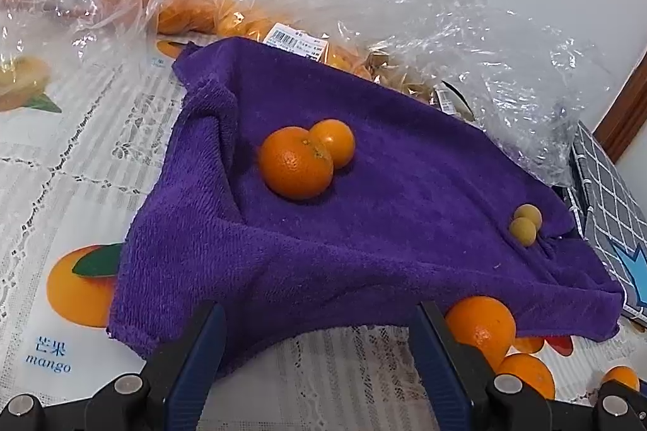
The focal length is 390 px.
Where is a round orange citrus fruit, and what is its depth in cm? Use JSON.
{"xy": [336, 137], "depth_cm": 23.7}
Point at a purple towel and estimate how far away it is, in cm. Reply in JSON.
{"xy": [410, 225], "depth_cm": 24.7}
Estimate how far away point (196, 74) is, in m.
0.258
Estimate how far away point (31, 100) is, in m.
0.184
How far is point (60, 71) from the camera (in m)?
0.215
